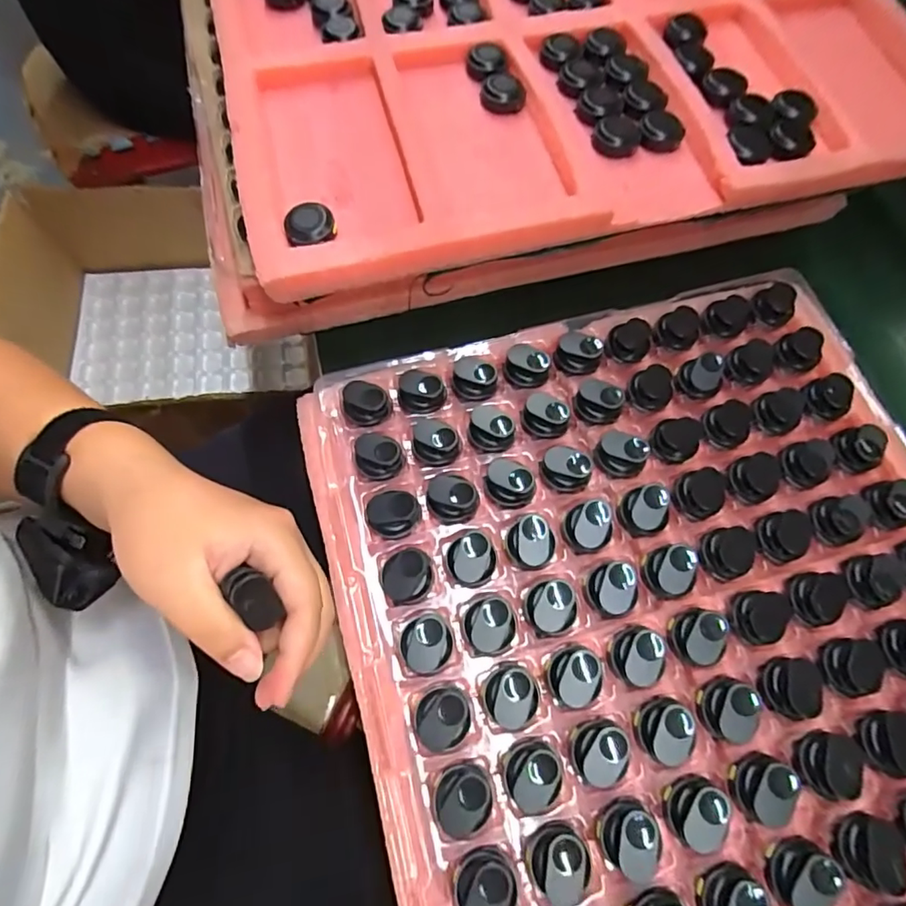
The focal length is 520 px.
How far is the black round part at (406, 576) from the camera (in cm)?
28.7
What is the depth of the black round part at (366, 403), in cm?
32.8
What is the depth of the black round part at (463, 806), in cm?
25.0
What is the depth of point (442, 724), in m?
0.256
